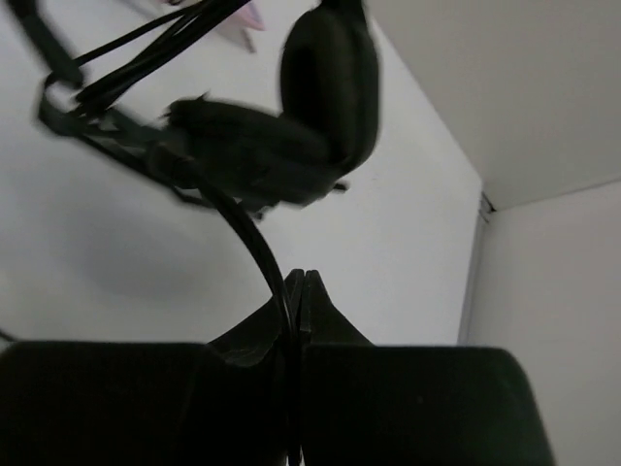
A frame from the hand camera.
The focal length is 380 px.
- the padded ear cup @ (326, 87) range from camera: 19.6 centimeters
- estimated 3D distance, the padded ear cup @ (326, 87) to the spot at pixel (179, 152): 8.2 centimeters
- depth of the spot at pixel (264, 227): 41.9 centimeters
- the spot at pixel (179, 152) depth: 16.6 centimeters
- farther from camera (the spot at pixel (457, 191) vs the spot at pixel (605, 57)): the spot at pixel (457, 191)
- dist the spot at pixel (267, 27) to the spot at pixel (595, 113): 59.0 centimeters
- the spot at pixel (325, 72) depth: 19.4 centimeters
